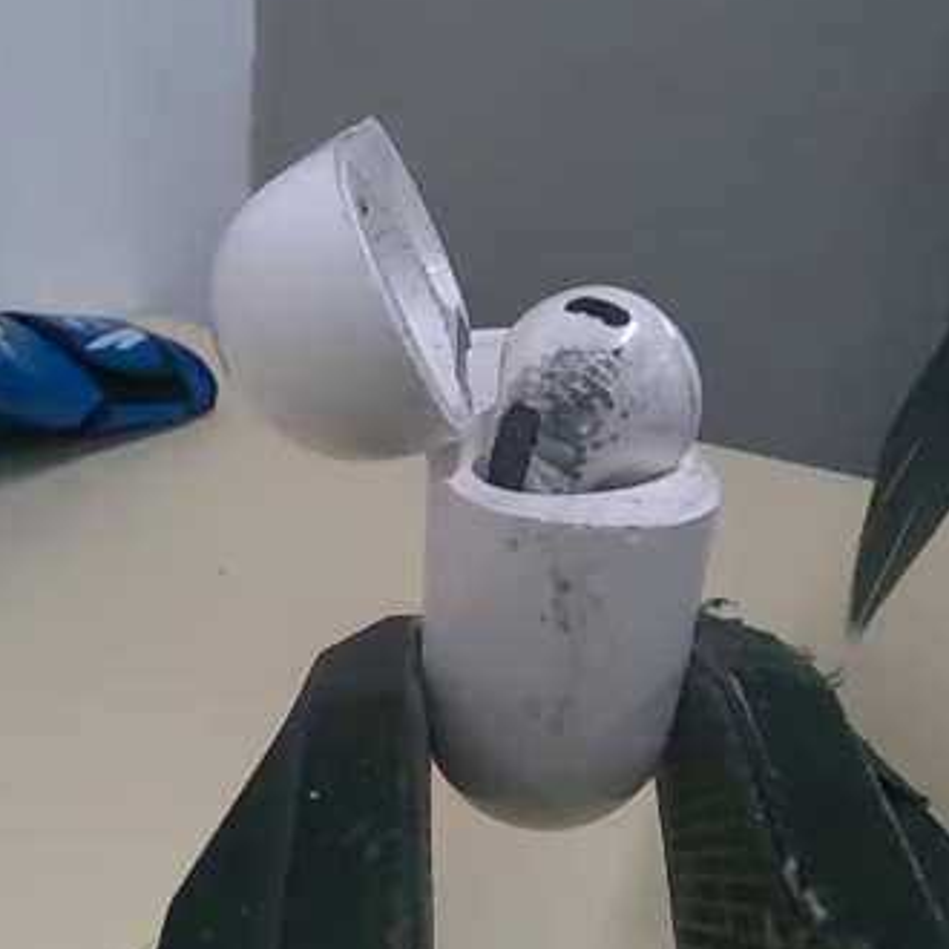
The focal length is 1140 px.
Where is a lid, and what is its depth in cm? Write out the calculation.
Location: (337, 294)
Edge pixels: (272, 181), (407, 452)
Apparent size = √((407 − 272)² + (452 − 181)²) = 303 px
Actual size ≈ 2.0 cm
Distance = focal length × actual size ÷ apparent size = 1140 × 2.0 ÷ 303 = 7.5 cm
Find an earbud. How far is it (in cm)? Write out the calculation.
Location: (599, 409)
Edge pixels: (593, 289), (593, 490)
Apparent size = 490 − 289 = 201 px
Actual size ≈ 1.4 cm
Distance = focal length × actual size ÷ apparent size = 1140 × 1.4 ÷ 201 = 7.9 cm
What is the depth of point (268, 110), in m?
0.863
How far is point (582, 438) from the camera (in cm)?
7.5
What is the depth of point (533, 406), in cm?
7.5
